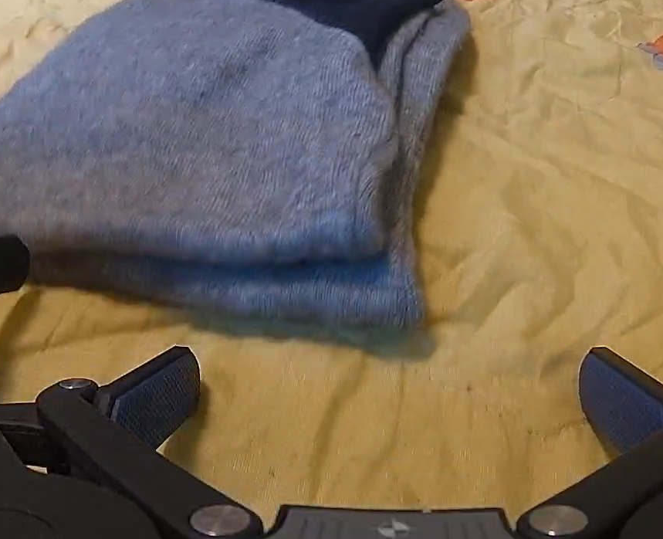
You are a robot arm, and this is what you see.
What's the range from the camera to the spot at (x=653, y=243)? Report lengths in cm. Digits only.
16.5
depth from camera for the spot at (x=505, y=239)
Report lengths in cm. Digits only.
17.7
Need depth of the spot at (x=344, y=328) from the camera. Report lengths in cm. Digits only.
15.7
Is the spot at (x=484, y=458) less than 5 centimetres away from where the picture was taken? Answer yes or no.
No.
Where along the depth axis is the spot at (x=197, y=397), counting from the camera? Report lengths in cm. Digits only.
14.0
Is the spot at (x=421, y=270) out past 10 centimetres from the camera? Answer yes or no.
Yes.
